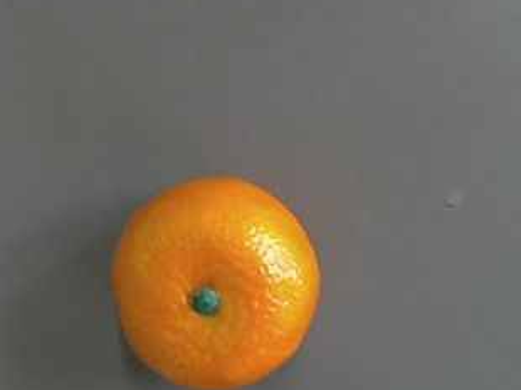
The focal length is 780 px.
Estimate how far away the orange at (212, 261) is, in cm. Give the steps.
Real size ≈ 7.0 cm
Endpoints: (194, 180), (240, 385)
Apparent size = √((240 − 194)² + (385 − 180)²) = 210 px
Depth = focal length × real size / apparent size = 780 × 7.0 / 210 = 26.0 cm
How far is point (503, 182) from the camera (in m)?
0.30
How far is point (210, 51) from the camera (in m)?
0.31
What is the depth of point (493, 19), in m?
0.30
